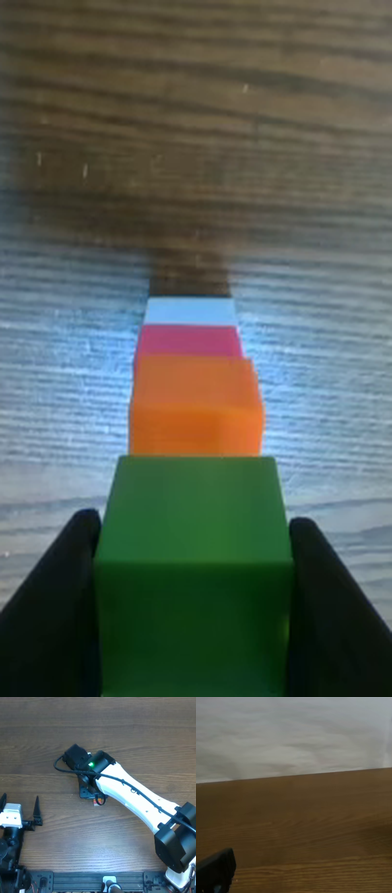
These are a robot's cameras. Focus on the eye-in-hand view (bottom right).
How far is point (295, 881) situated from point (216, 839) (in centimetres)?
20.0

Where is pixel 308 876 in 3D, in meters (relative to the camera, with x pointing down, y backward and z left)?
(0.128, -0.278, -0.024)

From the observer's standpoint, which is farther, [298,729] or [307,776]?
[307,776]

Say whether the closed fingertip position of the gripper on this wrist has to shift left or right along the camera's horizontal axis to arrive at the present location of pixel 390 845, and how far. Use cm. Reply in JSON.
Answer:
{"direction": "right", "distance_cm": 16.5}

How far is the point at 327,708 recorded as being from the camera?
530 mm

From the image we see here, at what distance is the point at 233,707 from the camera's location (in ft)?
1.730

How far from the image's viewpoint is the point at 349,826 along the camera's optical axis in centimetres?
36.4

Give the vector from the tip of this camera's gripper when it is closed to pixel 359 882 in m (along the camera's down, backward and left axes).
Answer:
(0.096, -0.159, -0.086)

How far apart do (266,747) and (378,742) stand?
37.6 centimetres

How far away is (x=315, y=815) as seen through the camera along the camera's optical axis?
1.365ft

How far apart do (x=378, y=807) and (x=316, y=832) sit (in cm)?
17.3

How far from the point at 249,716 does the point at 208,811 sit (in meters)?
0.294

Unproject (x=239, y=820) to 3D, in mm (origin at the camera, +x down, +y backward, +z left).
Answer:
(60, -438, 126)

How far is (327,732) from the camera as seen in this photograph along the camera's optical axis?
0.565m

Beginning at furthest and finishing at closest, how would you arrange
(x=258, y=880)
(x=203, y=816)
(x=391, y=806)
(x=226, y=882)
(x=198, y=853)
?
(x=203, y=816) > (x=391, y=806) > (x=198, y=853) > (x=258, y=880) > (x=226, y=882)

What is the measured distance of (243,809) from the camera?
0.476 m

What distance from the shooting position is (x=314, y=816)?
0.412 metres

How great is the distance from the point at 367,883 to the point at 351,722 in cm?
47.6

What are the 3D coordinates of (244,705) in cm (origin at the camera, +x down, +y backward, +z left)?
(-25.6, -52.6, 14.0)

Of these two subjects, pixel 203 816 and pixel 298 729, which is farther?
pixel 298 729

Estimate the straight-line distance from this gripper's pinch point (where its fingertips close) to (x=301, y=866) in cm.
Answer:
21.9

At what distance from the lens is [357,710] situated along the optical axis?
1.724ft

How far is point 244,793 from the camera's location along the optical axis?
55.3 centimetres

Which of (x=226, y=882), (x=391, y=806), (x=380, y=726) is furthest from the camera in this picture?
(x=380, y=726)

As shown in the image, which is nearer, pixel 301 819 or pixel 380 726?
pixel 301 819

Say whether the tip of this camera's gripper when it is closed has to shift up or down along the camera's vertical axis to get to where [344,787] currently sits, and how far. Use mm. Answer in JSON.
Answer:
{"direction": "up", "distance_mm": 58}

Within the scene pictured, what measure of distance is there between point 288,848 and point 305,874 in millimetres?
67
